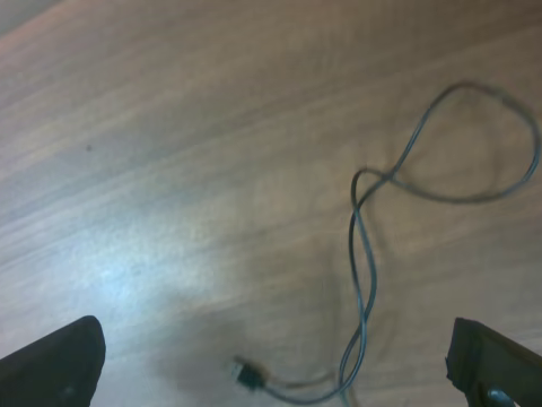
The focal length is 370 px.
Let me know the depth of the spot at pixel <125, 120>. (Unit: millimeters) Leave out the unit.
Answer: 378
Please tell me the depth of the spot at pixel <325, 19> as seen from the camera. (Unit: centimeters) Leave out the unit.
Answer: 32.8
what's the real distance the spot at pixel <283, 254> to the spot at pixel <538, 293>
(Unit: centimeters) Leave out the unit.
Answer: 18.8
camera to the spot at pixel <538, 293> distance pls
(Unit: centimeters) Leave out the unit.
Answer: 25.1
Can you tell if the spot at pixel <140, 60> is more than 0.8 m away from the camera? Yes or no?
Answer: no
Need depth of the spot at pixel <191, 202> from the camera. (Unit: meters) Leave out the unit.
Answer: 0.343
